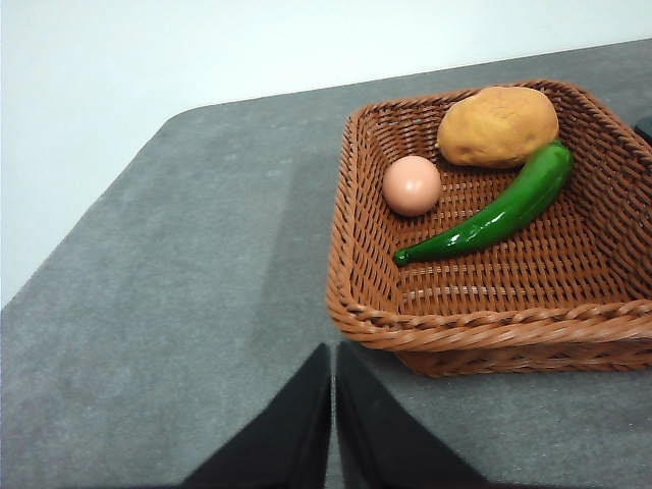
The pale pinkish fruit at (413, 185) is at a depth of 330 millimeters.
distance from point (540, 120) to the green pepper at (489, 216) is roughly 111 millimeters
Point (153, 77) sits 703 millimeters from the camera.
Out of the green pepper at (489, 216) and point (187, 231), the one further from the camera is point (187, 231).
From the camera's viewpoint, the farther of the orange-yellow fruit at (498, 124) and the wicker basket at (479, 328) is the orange-yellow fruit.
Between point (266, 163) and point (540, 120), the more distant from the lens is point (266, 163).
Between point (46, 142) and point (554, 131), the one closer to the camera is point (554, 131).
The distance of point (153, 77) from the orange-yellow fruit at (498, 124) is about 554 millimeters.
